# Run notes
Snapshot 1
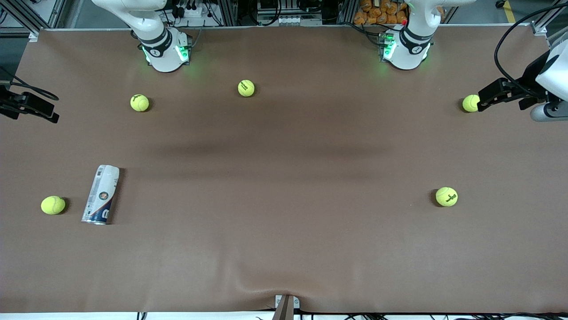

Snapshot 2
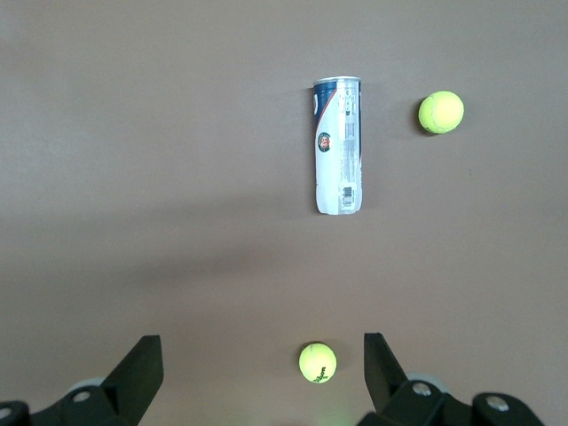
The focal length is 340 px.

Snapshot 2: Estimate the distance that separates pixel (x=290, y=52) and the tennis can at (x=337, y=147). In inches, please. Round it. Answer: About 7 in
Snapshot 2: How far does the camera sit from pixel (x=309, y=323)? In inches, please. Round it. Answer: About 26 in
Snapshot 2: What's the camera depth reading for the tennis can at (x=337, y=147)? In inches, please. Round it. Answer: About 21 in
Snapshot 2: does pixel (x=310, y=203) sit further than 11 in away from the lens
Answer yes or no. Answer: Yes
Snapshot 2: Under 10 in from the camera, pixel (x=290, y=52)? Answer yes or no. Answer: No
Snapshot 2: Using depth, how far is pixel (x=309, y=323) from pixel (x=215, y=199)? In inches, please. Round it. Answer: About 12 in
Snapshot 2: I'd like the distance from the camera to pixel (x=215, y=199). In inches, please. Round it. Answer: About 24 in
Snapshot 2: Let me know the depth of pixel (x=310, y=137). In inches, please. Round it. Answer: About 23 in
